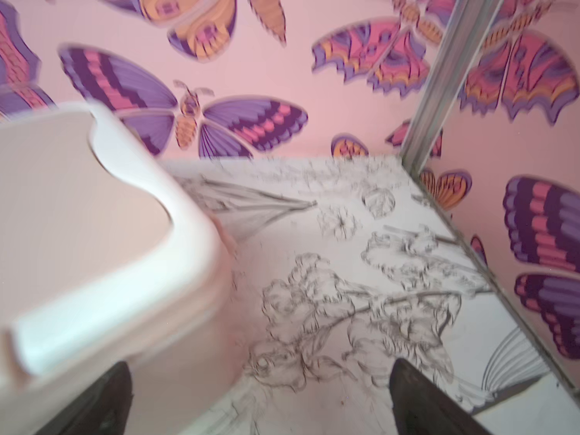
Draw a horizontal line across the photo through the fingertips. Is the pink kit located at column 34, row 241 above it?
Yes.
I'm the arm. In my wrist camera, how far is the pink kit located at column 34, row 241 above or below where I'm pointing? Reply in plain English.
3.4 cm up in the tool frame.
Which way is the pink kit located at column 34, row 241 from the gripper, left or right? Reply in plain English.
From what I can see, left.
